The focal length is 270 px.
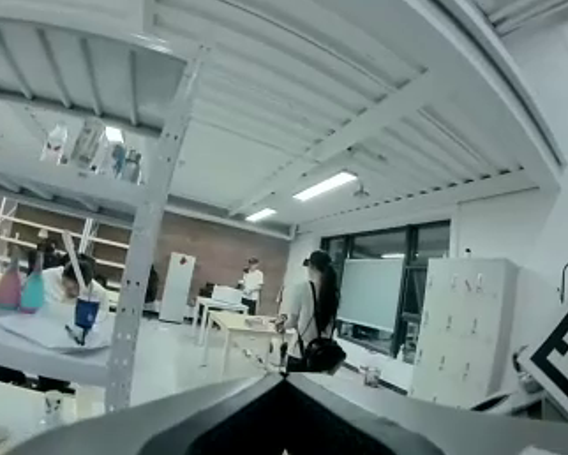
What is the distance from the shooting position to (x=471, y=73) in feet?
4.200

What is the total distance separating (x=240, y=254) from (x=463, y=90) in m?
4.888

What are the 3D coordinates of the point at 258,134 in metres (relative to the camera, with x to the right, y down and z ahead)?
(-0.290, -1.056, 2.959)

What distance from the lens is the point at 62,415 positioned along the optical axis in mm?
667

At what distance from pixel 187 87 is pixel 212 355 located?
3811 mm

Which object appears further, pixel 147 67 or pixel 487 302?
pixel 487 302

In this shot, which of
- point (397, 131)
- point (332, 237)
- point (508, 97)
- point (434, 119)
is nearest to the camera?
point (508, 97)

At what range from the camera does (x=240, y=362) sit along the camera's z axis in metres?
3.563

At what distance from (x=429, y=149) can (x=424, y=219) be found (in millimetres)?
1476

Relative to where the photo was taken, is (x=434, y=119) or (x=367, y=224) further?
(x=367, y=224)

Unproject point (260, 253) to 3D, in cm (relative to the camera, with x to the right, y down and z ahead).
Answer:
(-50.8, 54.1, 562.3)

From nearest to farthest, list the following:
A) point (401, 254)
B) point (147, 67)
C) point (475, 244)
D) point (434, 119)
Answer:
1. point (147, 67)
2. point (434, 119)
3. point (475, 244)
4. point (401, 254)

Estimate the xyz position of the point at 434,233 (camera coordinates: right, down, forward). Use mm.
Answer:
(2286, 72, 3732)

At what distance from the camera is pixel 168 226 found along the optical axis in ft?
17.255

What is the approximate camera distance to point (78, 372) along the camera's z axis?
448mm

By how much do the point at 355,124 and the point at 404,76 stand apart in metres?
0.676

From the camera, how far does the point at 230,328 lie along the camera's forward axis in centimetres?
253.3

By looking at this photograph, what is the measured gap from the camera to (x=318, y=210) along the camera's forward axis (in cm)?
519.3

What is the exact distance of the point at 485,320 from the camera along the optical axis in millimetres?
2170

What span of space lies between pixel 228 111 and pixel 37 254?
231.5 centimetres

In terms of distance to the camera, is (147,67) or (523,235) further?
(523,235)

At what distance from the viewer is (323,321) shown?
5.337ft

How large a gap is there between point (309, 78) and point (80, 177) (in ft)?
6.453
